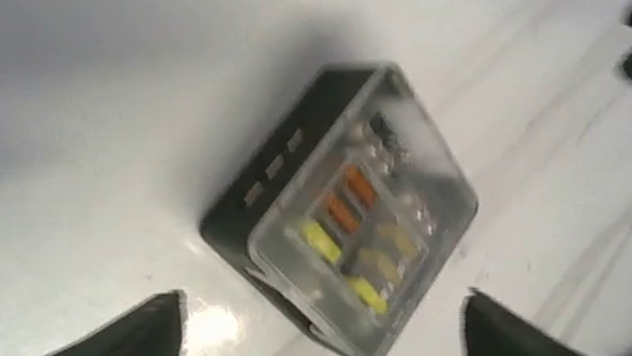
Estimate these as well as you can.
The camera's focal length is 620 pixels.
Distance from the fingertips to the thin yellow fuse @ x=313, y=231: 0.07 m.
